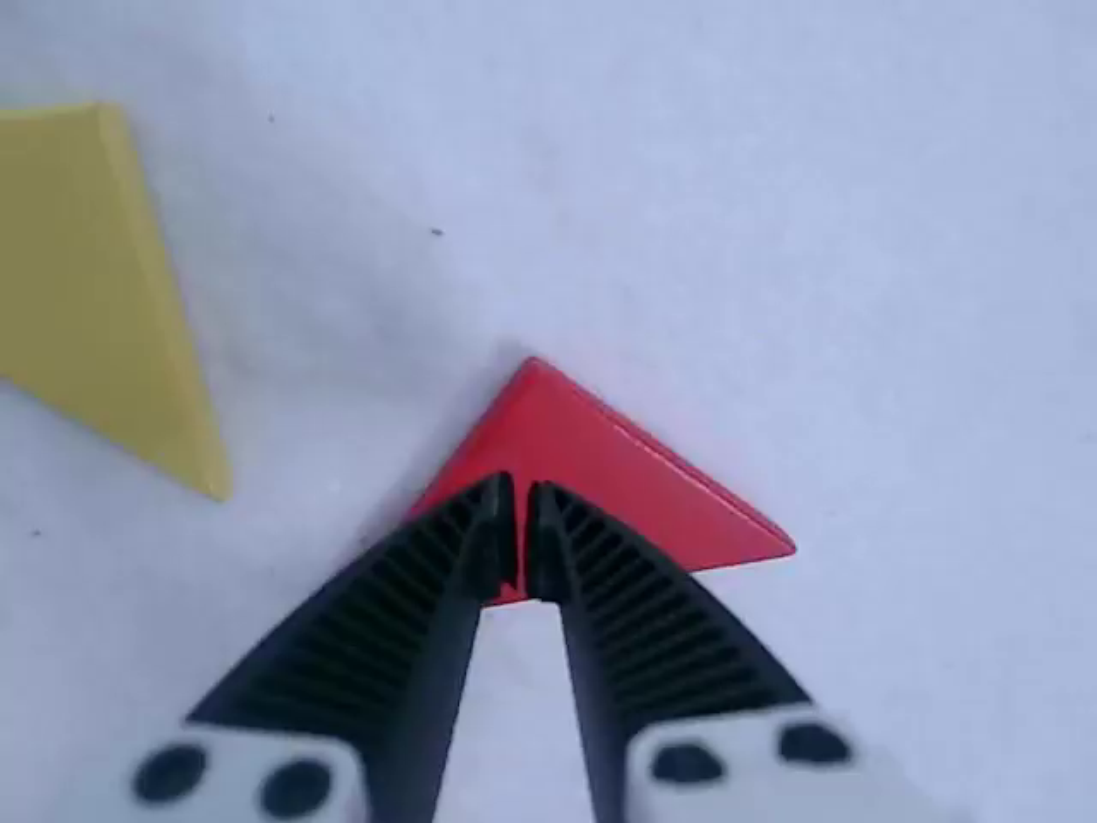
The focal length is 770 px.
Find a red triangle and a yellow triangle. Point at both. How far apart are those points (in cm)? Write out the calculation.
Red triangle: at (545, 429), depth: about 14.1 cm
Yellow triangle: at (93, 324), depth: about 12.6 cm
Difference in the image plane: about 7.5 cm
Depth difference = 14.1 - 12.6 = 1.5 cm
Distance = sqrt(difference in the image plane^2 + depth difference^2) = sqrt(7.5^2 + 1.5^2) = 7.6 cm
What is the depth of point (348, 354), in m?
0.139
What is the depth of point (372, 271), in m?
0.135
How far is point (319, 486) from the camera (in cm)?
14.6
